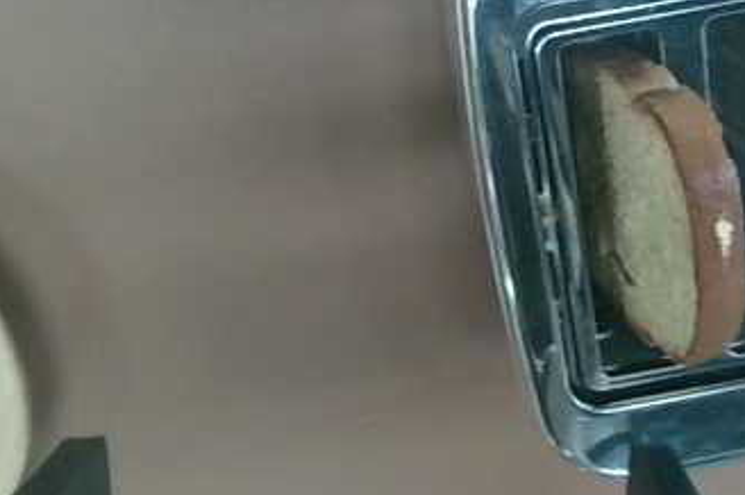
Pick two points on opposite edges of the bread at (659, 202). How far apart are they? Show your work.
Physical span ≈ 10.7 cm
Edge pixels: (644, 61), (677, 361)
Apparent span = √((677 - 644)² + (361 - 61)²) = 302 px
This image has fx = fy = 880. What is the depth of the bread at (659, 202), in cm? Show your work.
Depth = focal length · physical span / apparent span = 880 · 10.7 / 302 = 31.2 cm
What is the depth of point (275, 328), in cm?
54.4
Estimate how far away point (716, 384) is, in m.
0.36
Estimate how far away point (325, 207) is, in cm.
52.0
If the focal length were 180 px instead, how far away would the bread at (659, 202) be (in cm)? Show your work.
Depth = focal length · physical span / apparent span = 180 · 10.7 / 302 = 6.4 cm
